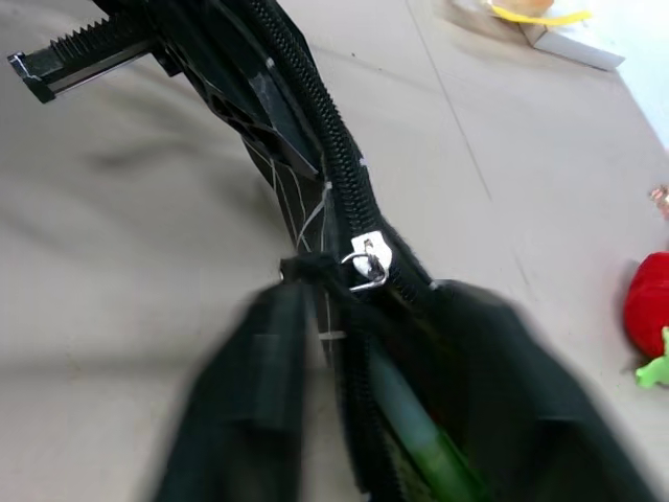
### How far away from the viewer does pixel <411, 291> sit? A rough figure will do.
0.10 m.

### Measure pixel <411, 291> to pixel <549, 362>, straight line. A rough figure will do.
0.04 m.

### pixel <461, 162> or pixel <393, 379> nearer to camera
Pixel <393, 379>.

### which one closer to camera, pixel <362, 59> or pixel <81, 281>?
Pixel <81, 281>.

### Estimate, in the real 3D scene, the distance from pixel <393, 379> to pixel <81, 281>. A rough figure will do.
0.14 m.

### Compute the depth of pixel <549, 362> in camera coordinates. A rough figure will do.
0.07 m.

